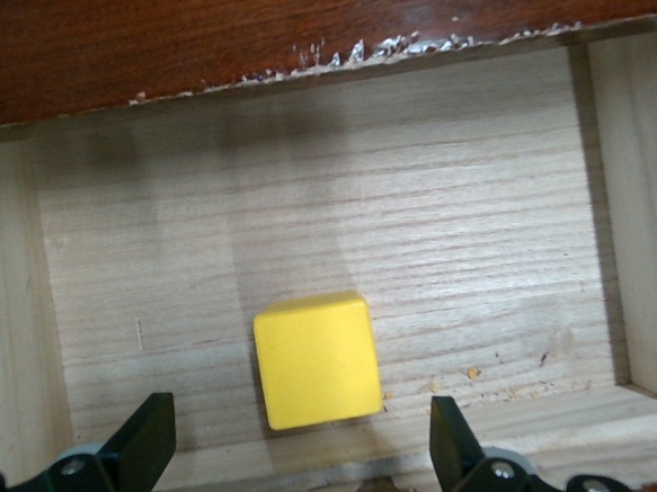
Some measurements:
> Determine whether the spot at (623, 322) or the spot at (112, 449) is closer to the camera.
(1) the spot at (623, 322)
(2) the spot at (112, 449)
2
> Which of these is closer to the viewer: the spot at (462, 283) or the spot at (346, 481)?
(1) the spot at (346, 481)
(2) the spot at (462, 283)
1
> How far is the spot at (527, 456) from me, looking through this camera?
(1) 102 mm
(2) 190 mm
2
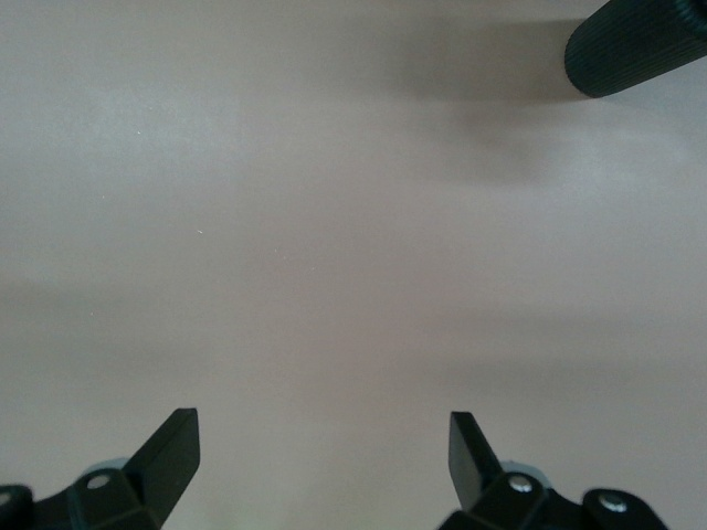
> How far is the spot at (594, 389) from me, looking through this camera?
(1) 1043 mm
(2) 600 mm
2
